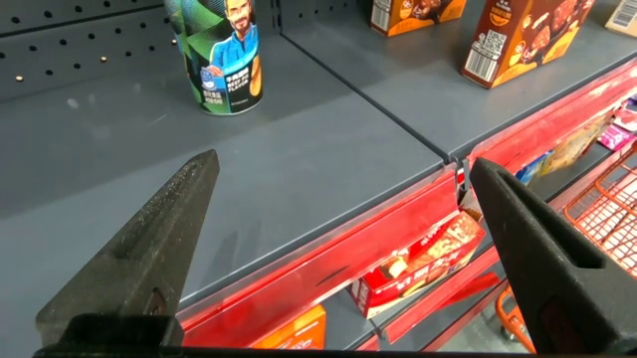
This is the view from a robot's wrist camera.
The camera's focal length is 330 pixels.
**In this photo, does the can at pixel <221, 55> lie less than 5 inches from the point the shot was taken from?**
no

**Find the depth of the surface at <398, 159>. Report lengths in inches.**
approx. 10.5 inches

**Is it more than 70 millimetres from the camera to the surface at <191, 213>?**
yes

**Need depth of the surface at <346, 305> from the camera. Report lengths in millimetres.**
approx. 603 millimetres

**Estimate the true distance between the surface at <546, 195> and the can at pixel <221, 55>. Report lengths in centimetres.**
approx. 80.5 centimetres

